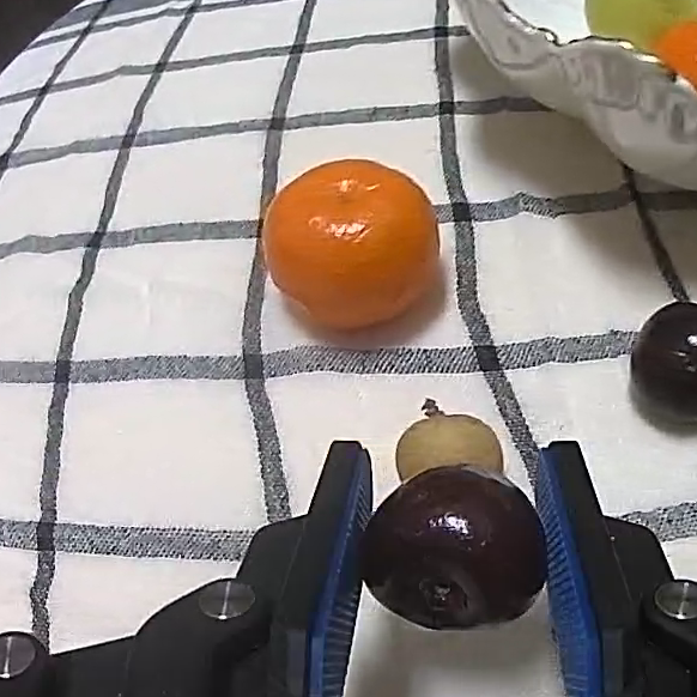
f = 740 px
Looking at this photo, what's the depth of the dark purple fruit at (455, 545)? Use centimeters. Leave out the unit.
10.2
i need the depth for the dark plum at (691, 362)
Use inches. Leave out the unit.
6.4
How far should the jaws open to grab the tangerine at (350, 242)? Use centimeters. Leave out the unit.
4.5
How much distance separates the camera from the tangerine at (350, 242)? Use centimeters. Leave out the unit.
17.9
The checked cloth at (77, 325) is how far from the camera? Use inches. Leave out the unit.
8.1
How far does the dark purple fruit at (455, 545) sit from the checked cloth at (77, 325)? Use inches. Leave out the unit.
6.2
